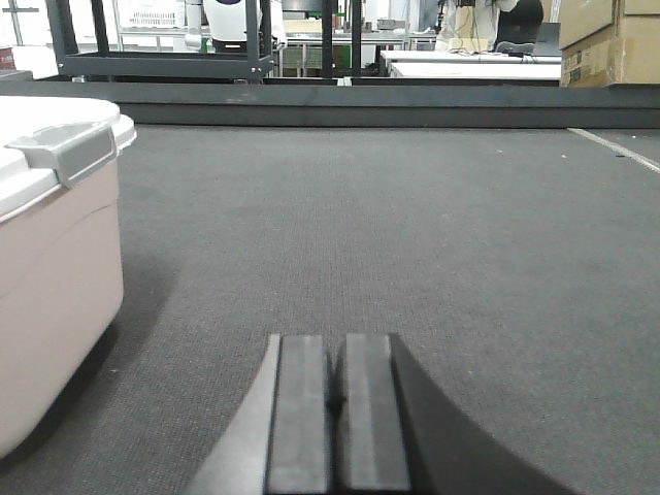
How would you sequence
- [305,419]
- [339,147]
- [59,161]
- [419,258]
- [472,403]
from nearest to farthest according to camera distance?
1. [305,419]
2. [59,161]
3. [472,403]
4. [419,258]
5. [339,147]

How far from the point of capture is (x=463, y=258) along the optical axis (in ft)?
1.610

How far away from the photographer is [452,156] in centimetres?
82.4

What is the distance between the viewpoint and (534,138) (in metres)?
0.935

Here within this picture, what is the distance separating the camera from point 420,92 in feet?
3.284

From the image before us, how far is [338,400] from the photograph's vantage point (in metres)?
0.094

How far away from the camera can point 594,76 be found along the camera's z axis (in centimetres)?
104.1

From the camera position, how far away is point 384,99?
3.288ft

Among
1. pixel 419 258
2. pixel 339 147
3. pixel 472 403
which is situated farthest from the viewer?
pixel 339 147

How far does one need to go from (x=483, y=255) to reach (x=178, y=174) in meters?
0.443

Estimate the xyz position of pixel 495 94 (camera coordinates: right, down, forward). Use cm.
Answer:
(32.7, -27.0, 100.3)

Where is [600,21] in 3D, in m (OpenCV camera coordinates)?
(0.526, -0.408, 0.992)

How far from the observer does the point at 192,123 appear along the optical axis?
1026mm

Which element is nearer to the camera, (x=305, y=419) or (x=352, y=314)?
(x=305, y=419)

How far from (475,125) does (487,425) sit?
0.825m

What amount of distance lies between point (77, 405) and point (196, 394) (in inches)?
2.70

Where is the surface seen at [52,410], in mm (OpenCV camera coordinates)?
(-162, 105, 301)

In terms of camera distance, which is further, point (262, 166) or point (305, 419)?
point (262, 166)

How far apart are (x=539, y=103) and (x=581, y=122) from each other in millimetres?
94

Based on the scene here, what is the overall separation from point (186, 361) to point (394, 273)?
0.200 metres

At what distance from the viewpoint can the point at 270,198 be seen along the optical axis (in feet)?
2.105

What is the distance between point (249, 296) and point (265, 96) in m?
0.664

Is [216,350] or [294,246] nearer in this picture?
[216,350]
